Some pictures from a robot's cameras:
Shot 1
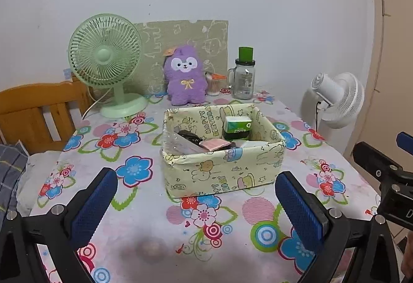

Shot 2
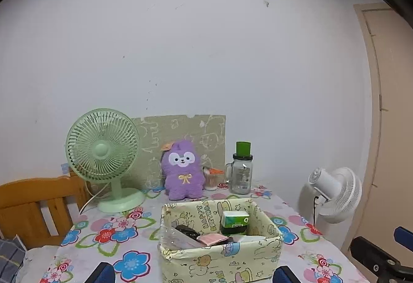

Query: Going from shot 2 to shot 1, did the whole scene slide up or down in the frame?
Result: Up.
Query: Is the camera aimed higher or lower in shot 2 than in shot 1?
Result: Higher.
